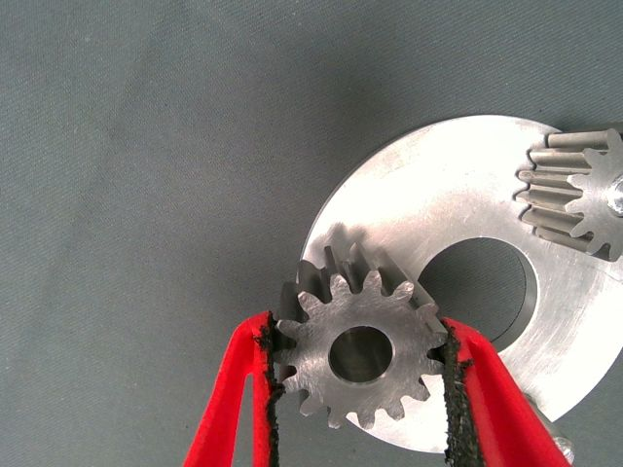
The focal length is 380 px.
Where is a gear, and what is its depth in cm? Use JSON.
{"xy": [371, 330], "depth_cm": 9.6}
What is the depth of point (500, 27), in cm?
13.1
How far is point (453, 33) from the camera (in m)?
0.130
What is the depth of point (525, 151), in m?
0.134
